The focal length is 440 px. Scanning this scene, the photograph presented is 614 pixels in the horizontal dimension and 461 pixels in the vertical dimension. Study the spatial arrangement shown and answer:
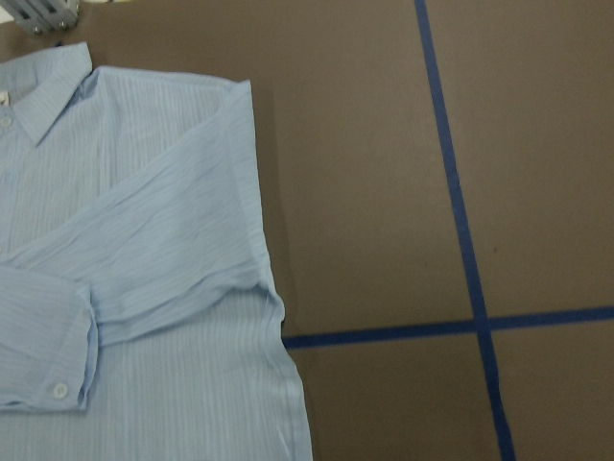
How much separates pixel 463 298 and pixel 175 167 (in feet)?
0.93

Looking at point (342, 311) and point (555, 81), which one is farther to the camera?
point (555, 81)

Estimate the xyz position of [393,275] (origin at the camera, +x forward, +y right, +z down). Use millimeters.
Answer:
(356, 69, 37)

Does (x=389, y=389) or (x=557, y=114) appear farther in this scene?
(x=557, y=114)

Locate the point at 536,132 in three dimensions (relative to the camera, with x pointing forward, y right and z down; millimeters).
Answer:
(373, 193, -82)

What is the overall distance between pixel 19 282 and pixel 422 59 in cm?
43.0

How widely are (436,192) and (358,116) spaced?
10.1cm

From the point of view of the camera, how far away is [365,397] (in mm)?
331

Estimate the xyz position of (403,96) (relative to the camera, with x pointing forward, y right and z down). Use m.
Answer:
(0.406, 0.087, -0.121)

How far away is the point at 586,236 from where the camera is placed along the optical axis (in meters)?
0.34

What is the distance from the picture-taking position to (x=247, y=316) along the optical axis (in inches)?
14.27

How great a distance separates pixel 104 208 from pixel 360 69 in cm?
27.8

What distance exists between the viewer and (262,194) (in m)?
0.40

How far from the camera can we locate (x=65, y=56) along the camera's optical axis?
48.6 centimetres

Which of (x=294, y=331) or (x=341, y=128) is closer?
(x=294, y=331)

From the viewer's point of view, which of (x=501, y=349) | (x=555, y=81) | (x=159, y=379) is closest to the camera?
(x=501, y=349)

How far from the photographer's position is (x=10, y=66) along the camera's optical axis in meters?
0.50

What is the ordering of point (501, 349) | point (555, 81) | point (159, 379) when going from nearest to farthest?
point (501, 349) < point (159, 379) < point (555, 81)

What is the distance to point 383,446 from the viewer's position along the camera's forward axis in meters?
0.32

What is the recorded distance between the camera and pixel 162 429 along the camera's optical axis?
34.8 cm

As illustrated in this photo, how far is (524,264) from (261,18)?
349mm

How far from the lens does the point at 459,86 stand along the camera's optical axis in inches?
15.70

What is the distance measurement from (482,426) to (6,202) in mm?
476
